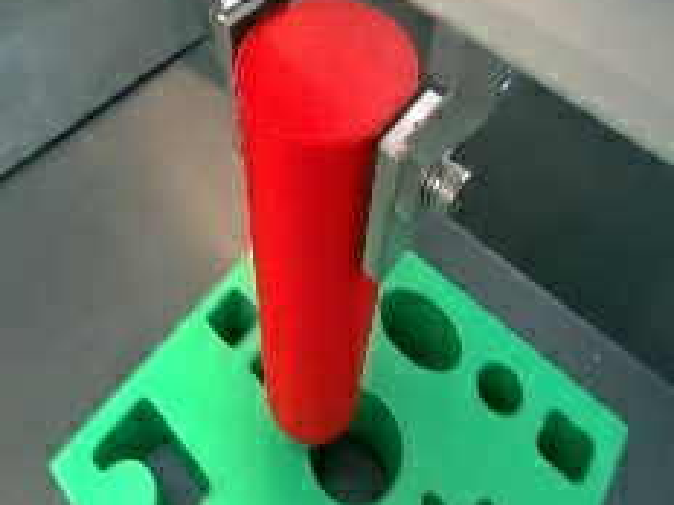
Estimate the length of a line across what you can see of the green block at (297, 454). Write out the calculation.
True size ≈ 30.6 cm
Endpoints: (59, 454), (620, 454)
Size in the image = 620 - 59 = 561 px
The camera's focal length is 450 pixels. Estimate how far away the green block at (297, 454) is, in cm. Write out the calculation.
Depth = focal length · true size / size in the image = 450 · 30.6 / 561 = 24.5 cm
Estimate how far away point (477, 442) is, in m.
0.248
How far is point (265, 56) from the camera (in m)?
0.123
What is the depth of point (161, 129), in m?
0.448
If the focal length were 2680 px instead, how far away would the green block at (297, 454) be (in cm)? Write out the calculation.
Depth = focal length · true size / size in the image = 2680 · 30.6 / 561 = 146.2 cm
